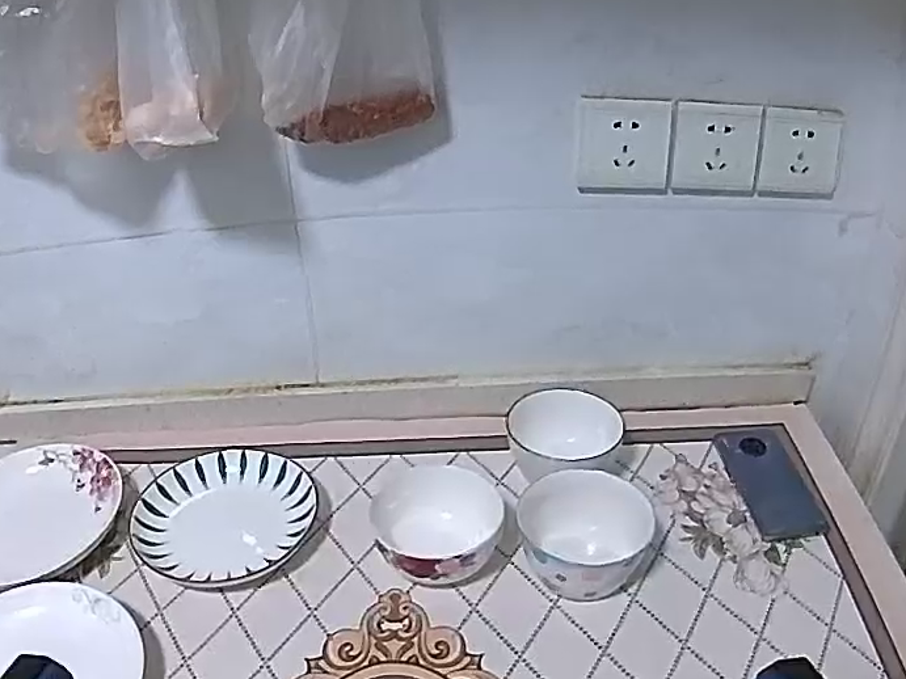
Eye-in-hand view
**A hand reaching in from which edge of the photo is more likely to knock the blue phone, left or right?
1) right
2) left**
1)

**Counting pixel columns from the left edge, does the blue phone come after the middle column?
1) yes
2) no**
1)

